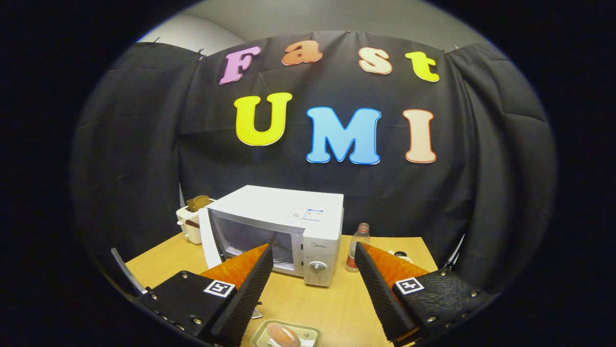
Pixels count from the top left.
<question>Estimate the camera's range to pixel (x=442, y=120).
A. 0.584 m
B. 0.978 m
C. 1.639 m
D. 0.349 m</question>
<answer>A</answer>
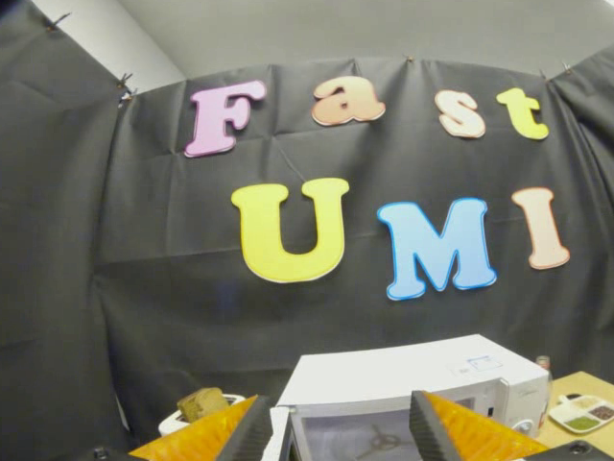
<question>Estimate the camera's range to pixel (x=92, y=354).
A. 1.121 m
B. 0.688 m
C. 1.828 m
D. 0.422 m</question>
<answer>B</answer>
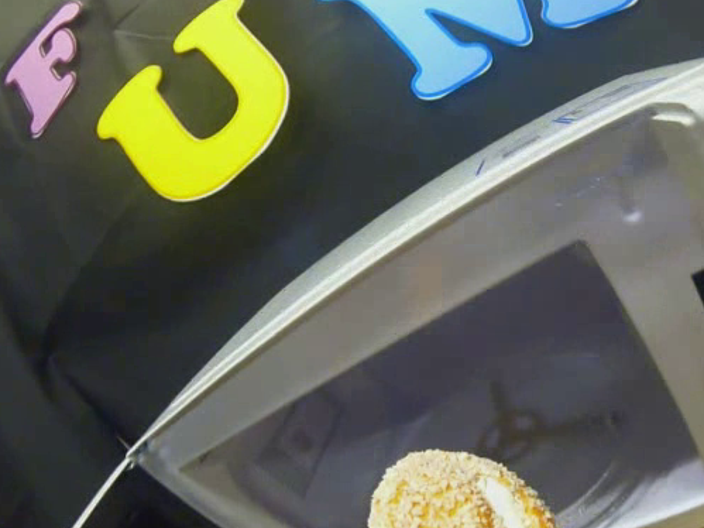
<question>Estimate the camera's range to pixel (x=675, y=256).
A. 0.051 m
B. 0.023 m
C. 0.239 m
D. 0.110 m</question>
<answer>D</answer>
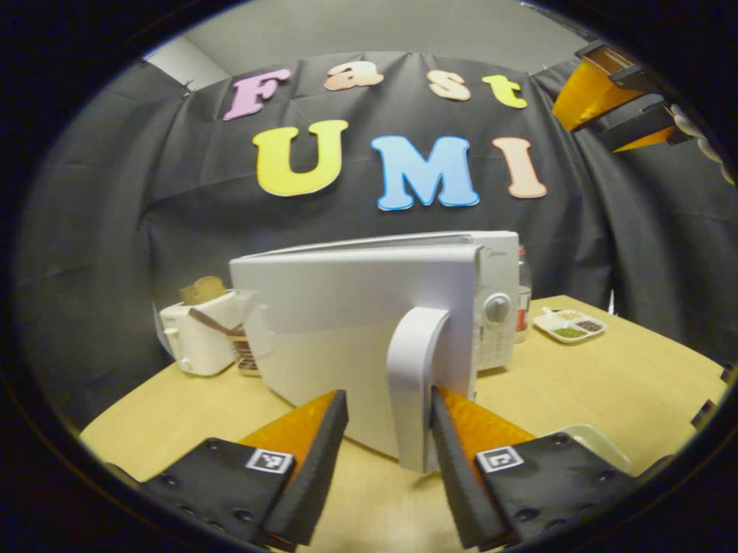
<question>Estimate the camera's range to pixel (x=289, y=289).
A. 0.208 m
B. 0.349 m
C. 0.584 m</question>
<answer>A</answer>
